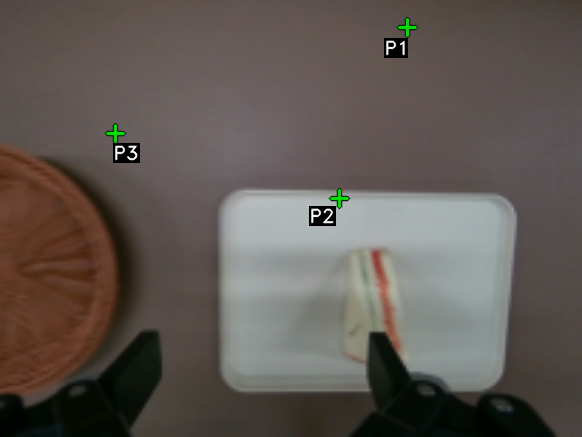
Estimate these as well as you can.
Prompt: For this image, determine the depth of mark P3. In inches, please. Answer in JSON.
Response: {"estimate_in": 16.9}

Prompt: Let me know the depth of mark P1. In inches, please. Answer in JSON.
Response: {"estimate_in": 16.9}

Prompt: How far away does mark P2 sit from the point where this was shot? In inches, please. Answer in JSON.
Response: {"estimate_in": 17.6}

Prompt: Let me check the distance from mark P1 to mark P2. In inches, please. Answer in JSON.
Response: {"estimate_in": 8.8}

